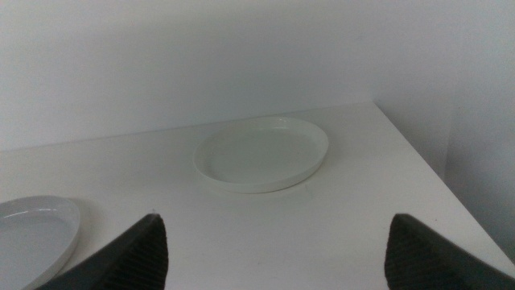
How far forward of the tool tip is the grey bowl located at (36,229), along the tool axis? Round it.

roughly 0.25 m

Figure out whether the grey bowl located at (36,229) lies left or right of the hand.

left

